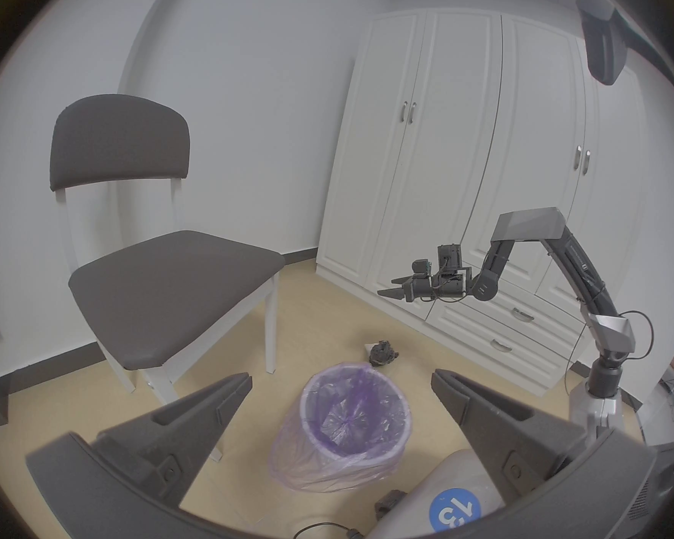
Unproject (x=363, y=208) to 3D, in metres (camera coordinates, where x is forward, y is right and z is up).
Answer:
(1.052, 0.143, 0.334)

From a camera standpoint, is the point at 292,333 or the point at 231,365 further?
the point at 292,333

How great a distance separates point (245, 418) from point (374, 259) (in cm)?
92.4

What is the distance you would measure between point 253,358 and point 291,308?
1.204ft

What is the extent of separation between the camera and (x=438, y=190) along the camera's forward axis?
0.80m

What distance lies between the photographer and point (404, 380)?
690mm

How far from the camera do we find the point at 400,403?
0.36 meters

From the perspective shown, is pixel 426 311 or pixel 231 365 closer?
pixel 231 365

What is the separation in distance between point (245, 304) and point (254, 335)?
1.577 ft

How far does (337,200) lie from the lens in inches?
45.02

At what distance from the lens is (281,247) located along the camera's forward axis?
133.5cm

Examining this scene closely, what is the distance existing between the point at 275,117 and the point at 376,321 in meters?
1.24

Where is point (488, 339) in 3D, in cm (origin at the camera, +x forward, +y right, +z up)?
(76.0, 72.3, -32.7)

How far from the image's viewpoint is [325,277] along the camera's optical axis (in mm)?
1355

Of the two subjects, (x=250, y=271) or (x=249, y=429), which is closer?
(x=250, y=271)

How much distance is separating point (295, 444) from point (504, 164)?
3.619 feet

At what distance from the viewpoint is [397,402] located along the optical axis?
37.1 cm

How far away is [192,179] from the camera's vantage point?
726 mm

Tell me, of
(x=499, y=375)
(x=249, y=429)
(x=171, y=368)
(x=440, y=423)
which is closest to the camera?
(x=171, y=368)

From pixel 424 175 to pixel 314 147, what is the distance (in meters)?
0.76

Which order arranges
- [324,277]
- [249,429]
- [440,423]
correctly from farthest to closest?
[324,277], [440,423], [249,429]

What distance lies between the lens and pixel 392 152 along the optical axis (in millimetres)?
879

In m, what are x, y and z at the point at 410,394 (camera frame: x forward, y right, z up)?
(0.630, 0.276, -0.468)
